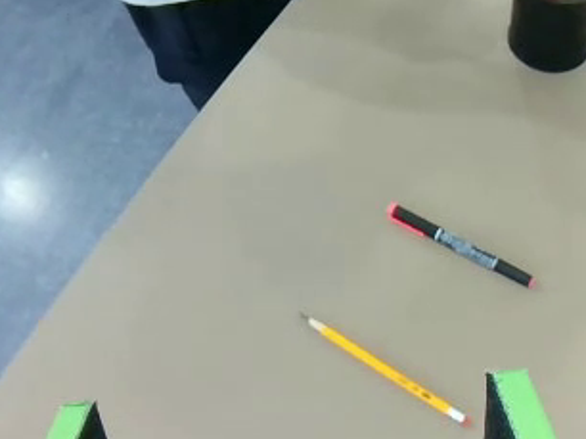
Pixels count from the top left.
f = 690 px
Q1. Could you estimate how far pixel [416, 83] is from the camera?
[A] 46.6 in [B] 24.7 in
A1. B

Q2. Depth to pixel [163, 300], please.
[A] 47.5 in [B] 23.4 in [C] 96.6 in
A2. B

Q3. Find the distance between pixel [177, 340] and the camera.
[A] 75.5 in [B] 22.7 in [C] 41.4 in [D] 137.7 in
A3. B

